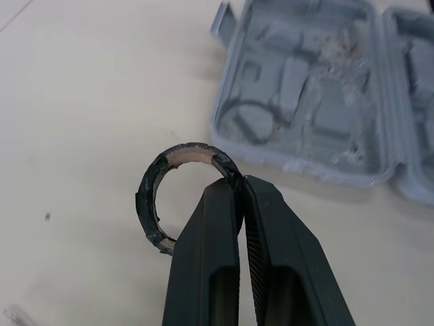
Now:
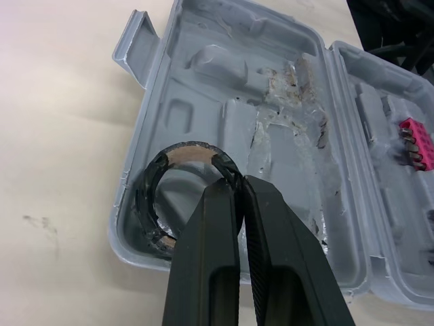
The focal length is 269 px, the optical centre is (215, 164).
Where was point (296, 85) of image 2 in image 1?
[346, 47]
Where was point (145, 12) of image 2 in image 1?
[228, 4]
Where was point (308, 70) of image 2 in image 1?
[359, 34]
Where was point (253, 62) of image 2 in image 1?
[310, 32]
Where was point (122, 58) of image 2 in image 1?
[215, 32]
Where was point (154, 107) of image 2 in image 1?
[234, 66]
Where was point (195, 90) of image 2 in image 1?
[262, 55]
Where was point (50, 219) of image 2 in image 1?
[175, 130]
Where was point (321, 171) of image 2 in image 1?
[362, 109]
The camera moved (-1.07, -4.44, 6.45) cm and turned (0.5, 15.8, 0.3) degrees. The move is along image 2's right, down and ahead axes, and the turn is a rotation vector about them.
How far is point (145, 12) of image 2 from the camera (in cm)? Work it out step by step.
In image 1: (228, 4)
Lens distortion: small
Without the rotation = (228, 4) rotated by (-0.5, -15.8, -0.3) degrees = (152, 3)
Parallax in y = 3 − 12 = -9 px, too small to triangulate
Estimated depth ≈ 14.6 cm
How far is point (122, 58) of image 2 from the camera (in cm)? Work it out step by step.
In image 1: (215, 32)
Lens distortion: small
Without the rotation = (215, 32) rotated by (-0.5, -15.8, -0.3) degrees = (138, 30)
Parallax in y = 30 − 58 = -28 px
Pixels from centre = 30 − 164 = -134 px
Depth = (focal length × move down − pixels from centre × move ahead) ÷ parallax = (269 × (-4.44) − (-134) × 6.45) ÷ (-28) = (-1194.36 − (-864.3)) ÷ (-28) = -330.06 ÷ (-28) = 11.8 cm
